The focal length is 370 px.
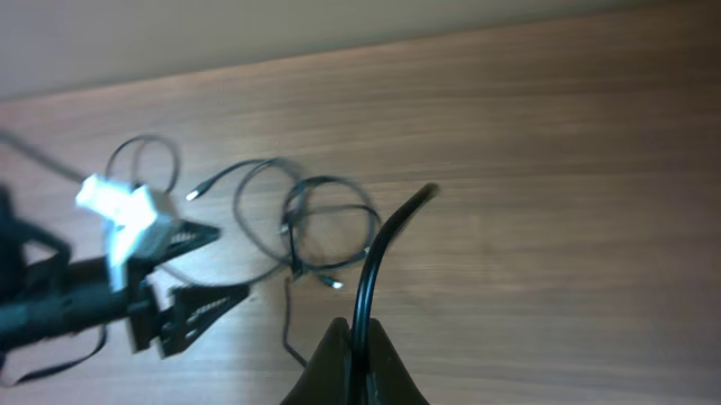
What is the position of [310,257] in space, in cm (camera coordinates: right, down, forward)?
(-6.1, 7.3, 48.0)

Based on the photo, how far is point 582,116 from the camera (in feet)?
1.60

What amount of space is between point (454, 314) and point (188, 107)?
1.673ft

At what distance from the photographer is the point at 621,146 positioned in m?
0.47

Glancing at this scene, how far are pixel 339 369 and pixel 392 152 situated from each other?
460 millimetres

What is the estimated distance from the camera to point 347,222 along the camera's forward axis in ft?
1.60

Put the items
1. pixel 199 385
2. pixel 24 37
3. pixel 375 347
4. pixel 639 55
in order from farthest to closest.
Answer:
pixel 24 37
pixel 639 55
pixel 199 385
pixel 375 347

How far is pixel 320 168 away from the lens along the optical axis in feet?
1.71

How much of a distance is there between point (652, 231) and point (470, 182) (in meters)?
0.22

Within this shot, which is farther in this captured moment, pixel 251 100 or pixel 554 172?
pixel 251 100

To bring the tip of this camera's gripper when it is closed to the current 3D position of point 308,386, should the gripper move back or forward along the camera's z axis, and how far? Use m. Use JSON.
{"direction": "back", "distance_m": 0.035}

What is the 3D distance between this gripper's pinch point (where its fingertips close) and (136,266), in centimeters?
26.5

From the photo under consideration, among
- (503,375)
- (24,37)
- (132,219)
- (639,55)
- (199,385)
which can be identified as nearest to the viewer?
(132,219)

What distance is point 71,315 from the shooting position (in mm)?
268

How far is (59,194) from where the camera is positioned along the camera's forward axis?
0.57 metres

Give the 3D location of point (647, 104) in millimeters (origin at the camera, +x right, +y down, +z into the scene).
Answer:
(385, -130, 480)

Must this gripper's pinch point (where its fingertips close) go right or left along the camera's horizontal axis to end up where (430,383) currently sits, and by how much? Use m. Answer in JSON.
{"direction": "right", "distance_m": 0.084}

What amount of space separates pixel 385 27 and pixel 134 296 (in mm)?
492

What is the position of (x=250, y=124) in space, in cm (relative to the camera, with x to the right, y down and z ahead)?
(-16.4, -12.0, 56.3)

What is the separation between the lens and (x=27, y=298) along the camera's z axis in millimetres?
257

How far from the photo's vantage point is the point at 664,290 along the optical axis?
407mm

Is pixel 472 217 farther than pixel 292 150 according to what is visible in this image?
No

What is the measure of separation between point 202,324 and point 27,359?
0.37 meters

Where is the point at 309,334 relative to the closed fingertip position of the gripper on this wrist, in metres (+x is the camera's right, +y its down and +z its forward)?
(-0.058, 0.129, 0.353)

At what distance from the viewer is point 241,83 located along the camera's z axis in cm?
59.2

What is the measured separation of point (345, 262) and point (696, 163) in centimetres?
45.2

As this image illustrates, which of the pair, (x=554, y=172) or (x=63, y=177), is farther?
(x=63, y=177)
